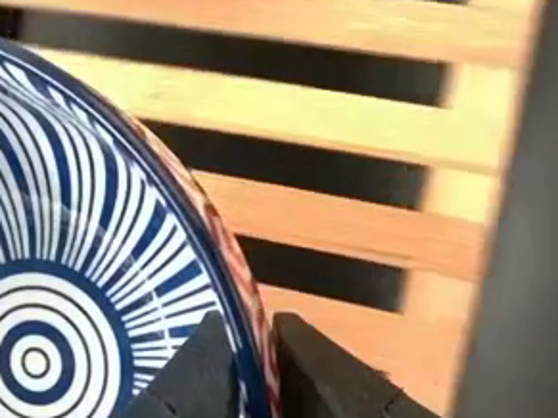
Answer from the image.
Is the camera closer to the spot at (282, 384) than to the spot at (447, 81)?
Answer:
Yes.
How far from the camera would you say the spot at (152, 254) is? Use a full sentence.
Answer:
The image puts the spot at (152, 254) at a depth of 5 inches.
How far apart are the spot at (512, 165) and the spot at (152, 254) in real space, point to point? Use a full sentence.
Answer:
The estimated distance from the spot at (152, 254) to the spot at (512, 165) is 4 inches.
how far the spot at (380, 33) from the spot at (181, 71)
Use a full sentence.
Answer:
The 3D distance between the spot at (380, 33) and the spot at (181, 71) comes to 2 inches.
